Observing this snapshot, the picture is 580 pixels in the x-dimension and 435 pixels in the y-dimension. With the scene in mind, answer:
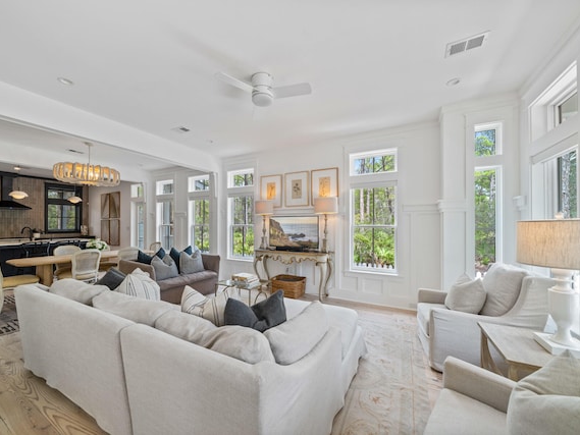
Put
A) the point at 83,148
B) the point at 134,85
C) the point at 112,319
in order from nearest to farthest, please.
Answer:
the point at 112,319 → the point at 134,85 → the point at 83,148

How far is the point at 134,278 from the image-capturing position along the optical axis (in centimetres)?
216

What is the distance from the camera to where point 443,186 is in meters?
3.38

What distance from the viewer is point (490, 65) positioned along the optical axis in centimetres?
247

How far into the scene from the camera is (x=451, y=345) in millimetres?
2175

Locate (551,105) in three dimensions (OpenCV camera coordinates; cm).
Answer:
(273, -117, 261)

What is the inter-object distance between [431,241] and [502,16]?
2724 millimetres

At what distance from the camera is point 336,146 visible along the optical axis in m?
4.55

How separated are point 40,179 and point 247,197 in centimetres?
692

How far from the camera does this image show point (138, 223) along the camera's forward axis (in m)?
7.51

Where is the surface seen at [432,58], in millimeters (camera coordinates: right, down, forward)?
(1325, -1475, 2337)

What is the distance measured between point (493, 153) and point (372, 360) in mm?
2966

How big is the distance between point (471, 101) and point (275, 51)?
8.50 ft

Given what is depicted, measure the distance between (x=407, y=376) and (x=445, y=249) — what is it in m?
1.85

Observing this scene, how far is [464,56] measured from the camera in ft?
7.61

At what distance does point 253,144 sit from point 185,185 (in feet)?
8.66

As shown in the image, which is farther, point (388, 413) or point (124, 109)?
point (124, 109)

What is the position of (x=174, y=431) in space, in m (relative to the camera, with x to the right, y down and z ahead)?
(-0.54, 1.01, 1.20)

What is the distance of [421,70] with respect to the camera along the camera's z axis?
2.52 metres

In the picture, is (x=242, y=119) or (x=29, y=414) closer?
(x=29, y=414)

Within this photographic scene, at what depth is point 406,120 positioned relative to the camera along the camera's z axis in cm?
377

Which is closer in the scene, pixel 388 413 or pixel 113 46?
pixel 388 413

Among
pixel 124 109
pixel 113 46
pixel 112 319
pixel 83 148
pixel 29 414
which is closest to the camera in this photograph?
pixel 112 319
